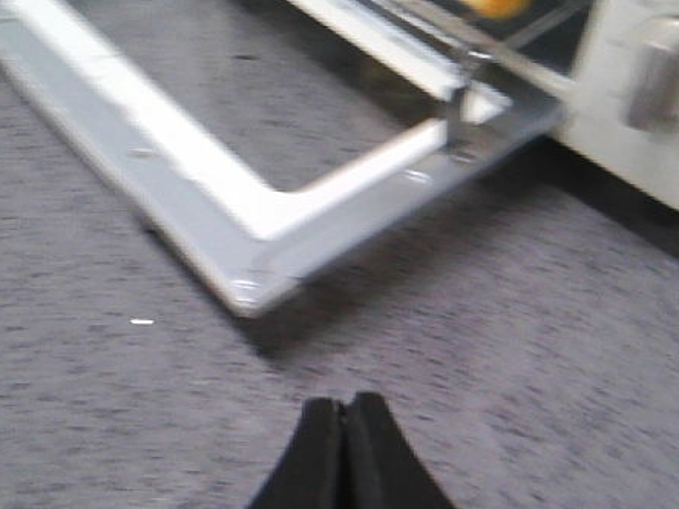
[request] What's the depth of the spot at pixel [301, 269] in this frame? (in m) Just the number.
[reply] 0.248
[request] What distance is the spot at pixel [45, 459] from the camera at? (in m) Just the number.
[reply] 0.230
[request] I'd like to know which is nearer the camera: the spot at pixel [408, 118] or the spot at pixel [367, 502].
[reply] spot at pixel [367, 502]
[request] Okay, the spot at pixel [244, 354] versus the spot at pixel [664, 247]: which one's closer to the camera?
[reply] spot at pixel [244, 354]
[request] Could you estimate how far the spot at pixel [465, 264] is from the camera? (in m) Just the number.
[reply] 0.297
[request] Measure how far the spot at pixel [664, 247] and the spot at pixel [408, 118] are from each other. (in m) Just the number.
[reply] 0.123
